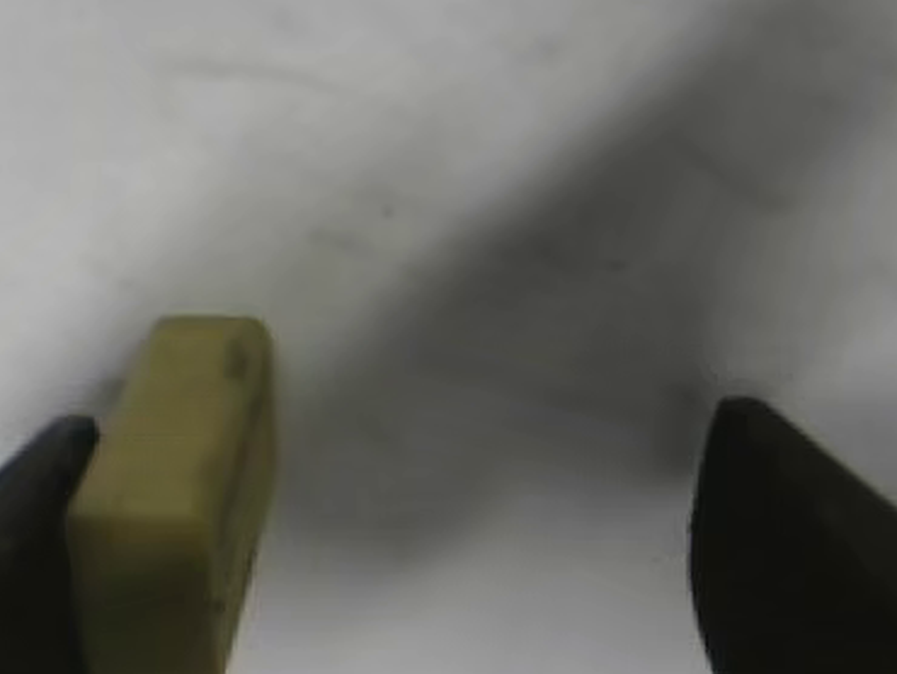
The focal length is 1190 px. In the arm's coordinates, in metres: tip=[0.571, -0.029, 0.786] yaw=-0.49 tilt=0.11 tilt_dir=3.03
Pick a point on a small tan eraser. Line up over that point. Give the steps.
Small tan eraser: pixel (178, 500)
Spot straight below the gripper: (418, 440)
Offset right in the image ≈ -0.018 m
Offset up in the image ≈ 0.014 m (measured parallel to the ground, though from here the point appears below the landing spot)
Image right, in the arm's axes = (cos(yaw), sin(yaw)) = (cos(-0.49), sin(-0.49)) = (0.882, -0.471)
Image up, in the arm's axes = (-sin(yaw), cos(yaw)) = (0.471, 0.882)
Move = offset right × image right + offset up × image up = -0.018 × (0.882, -0.471) + 0.014 × (0.471, 0.882) = (-0.009, 0.021) m
Goal = tip + move = (0.571, -0.029) + (-0.009, 0.021) = (0.562, -0.008) m
Length of the move = √((-0.009)² + 0.021²) = 0.023 m
Lined up before the move (within 0.02 m)? 0.023 ≥ 0.02, so no
